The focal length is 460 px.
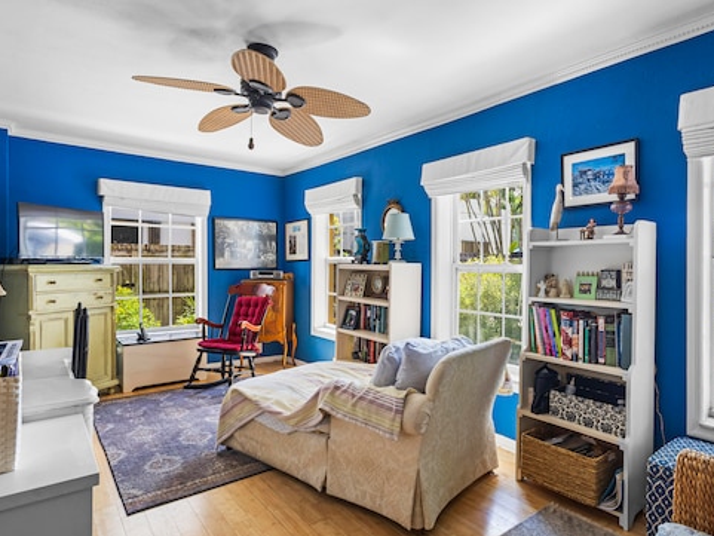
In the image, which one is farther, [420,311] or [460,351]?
[420,311]

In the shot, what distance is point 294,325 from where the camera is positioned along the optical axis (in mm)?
5943

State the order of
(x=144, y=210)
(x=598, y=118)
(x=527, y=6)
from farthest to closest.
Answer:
(x=144, y=210) > (x=598, y=118) > (x=527, y=6)

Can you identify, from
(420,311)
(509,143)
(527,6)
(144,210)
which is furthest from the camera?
(144,210)

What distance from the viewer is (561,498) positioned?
100.0 inches

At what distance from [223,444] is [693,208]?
3.26m

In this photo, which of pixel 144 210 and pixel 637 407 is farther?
pixel 144 210

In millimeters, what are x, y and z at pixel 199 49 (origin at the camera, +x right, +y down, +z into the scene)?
(-921, -1290, 2811)

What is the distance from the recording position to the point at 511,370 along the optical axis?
11.1 feet

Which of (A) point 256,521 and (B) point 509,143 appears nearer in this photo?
(A) point 256,521

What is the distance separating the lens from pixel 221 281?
5865mm

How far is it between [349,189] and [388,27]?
2416 mm

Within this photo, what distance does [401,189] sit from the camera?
4.24m

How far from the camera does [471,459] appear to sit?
8.62ft

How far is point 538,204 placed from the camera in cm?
306

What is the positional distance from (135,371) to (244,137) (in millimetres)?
2598

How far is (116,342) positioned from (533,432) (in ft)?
13.6

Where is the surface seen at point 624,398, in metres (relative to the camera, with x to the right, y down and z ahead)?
(1.45, 0.71, 2.40)

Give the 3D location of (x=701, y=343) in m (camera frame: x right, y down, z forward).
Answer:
(1.79, 0.39, 2.27)

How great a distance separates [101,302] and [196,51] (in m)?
2.86

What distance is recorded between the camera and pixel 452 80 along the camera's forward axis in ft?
10.3

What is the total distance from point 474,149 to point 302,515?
275 cm

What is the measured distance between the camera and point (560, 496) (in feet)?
8.37
